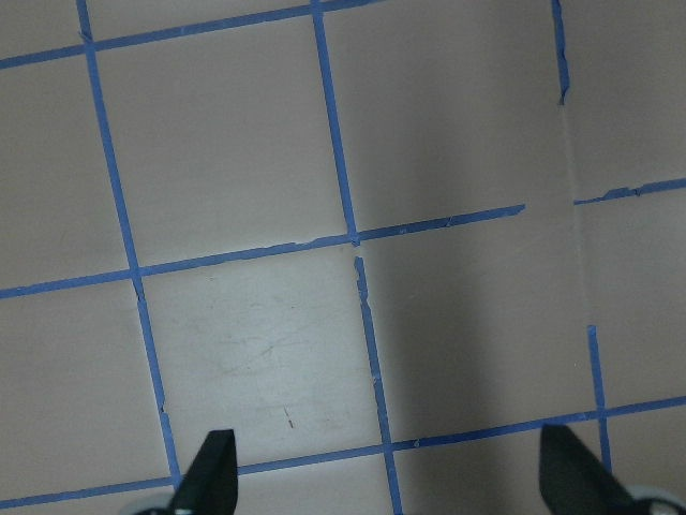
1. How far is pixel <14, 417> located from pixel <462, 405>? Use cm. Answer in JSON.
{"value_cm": 49.9}
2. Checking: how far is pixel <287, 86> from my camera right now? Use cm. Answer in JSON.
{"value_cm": 51.7}
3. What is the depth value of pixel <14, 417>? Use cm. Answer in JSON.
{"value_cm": 55.3}
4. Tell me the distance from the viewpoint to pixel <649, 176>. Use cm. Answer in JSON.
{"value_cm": 52.5}
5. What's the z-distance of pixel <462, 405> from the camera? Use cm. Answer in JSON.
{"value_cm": 55.0}
